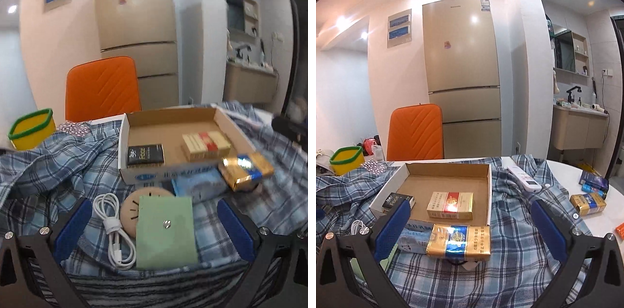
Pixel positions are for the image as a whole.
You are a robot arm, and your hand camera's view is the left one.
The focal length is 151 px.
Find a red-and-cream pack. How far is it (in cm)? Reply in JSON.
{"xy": [205, 143], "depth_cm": 28.0}
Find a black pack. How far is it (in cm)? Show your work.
Pixel: (145, 154)
Opposite edges: (127, 157), (163, 154)
Apparent size = √((163 - 127)² + (157 - 154)²) = 36 px
True size ≈ 6.4 cm
Distance from the camera = focal length × true size / apparent size = 151 × 6.4 / 36 = 26.8 cm
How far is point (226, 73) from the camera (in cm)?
119.0
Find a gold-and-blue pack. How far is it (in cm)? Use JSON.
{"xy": [245, 168], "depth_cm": 19.7}
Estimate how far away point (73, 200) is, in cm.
22.2
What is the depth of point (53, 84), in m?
1.194
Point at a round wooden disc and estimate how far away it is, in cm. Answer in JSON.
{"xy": [134, 210], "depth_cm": 19.3}
